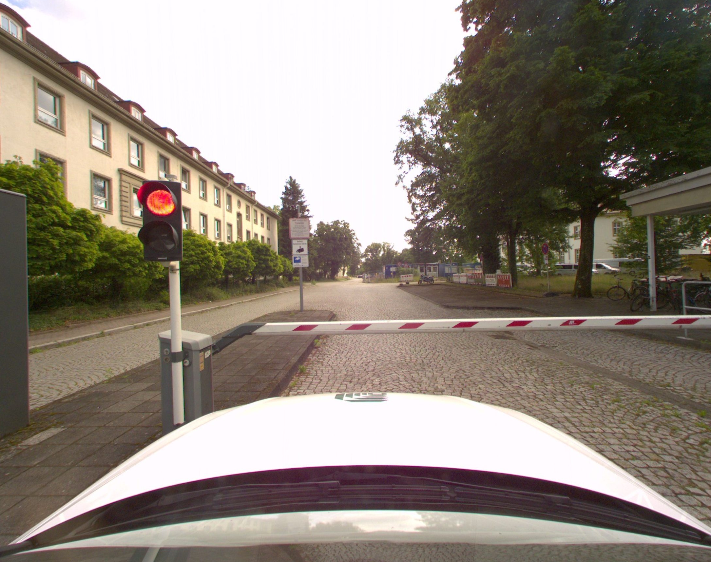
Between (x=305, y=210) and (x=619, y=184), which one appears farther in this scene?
(x=305, y=210)

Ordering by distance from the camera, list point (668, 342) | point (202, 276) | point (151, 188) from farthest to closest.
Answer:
point (202, 276) > point (668, 342) > point (151, 188)

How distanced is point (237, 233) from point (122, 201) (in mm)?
18415

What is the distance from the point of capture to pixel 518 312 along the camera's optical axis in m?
12.4

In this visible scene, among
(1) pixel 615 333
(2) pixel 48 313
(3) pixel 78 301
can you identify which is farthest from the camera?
(3) pixel 78 301

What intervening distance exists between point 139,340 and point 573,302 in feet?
51.2

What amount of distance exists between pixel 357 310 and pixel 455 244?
88.4 ft

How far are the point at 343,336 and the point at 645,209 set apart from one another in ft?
33.3

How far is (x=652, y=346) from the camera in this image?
251 inches

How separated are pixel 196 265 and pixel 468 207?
51.8 ft

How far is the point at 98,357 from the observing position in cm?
680

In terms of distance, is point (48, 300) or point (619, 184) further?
point (48, 300)

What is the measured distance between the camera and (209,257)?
19227 millimetres

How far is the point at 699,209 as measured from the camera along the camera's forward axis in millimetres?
8792

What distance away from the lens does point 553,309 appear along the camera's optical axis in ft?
38.5

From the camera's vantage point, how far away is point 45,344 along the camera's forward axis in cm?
860

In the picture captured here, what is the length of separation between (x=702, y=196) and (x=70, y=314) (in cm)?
1982

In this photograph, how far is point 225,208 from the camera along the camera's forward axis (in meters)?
35.6

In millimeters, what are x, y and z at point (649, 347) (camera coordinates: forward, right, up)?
(6282, 5808, -1292)

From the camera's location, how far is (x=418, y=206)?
41161 mm

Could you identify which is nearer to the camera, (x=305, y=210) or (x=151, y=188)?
(x=151, y=188)

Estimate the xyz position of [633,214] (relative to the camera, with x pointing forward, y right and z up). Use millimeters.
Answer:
(10223, 9051, 2129)

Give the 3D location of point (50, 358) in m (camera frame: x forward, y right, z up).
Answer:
(7.14, -6.77, -1.70)
